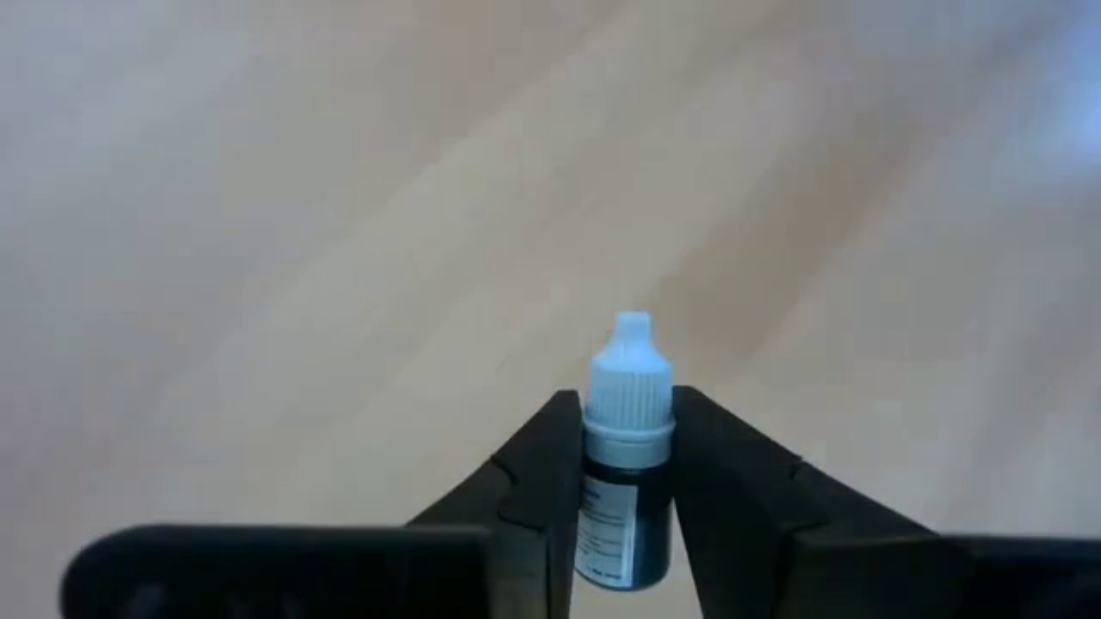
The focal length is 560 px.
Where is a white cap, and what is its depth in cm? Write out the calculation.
Pixel: (628, 410)
Edge pixels: (629, 312), (629, 466)
Apparent size = 466 − 312 = 154 px
True size ≈ 2.7 cm
Distance from the camera = focal length × true size ÷ apparent size = 560 × 2.7 ÷ 154 = 9.8 cm
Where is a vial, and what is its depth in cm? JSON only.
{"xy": [621, 557], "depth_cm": 9.4}
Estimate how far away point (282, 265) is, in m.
0.188
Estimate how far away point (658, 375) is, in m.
0.095
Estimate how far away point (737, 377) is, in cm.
21.3
